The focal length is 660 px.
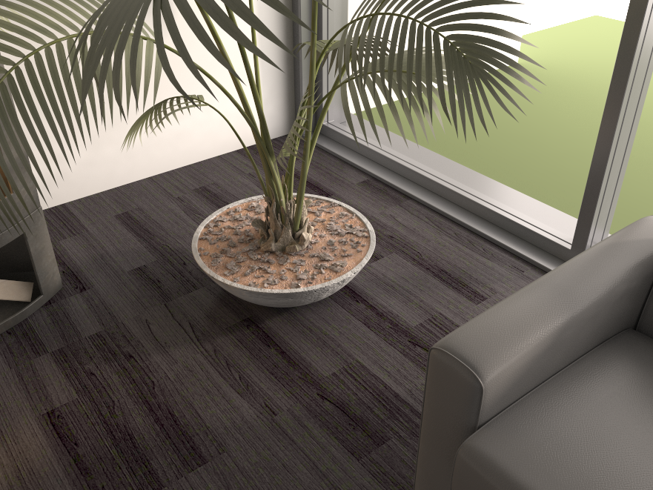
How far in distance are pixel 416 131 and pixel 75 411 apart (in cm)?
225

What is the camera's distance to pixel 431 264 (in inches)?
95.6

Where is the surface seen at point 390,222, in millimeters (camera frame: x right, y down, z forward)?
(263, -94, 2678)

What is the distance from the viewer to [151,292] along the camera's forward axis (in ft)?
7.51

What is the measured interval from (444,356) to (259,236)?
111 centimetres

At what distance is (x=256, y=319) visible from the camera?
85.4 inches

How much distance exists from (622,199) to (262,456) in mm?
1976

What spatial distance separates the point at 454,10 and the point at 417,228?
128 centimetres

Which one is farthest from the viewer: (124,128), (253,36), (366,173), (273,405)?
(366,173)

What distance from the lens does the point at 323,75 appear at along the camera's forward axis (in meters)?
3.19

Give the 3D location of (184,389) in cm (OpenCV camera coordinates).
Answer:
(-41, 42, 191)

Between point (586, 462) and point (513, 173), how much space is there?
2023mm

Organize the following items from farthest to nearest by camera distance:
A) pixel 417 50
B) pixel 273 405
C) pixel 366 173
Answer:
pixel 366 173, pixel 273 405, pixel 417 50

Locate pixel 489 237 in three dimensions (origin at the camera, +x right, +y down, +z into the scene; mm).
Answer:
(635, -29, 2555)

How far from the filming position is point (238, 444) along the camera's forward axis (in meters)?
1.74

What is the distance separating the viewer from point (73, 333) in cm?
211

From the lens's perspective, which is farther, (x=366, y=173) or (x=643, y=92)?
(x=366, y=173)

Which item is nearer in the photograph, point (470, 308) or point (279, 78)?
point (470, 308)

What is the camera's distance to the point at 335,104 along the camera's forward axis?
3400 millimetres

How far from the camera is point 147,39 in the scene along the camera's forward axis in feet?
5.41

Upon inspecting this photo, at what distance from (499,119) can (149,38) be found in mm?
2379

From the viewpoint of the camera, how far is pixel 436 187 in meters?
2.82

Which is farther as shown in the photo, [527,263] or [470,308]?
[527,263]
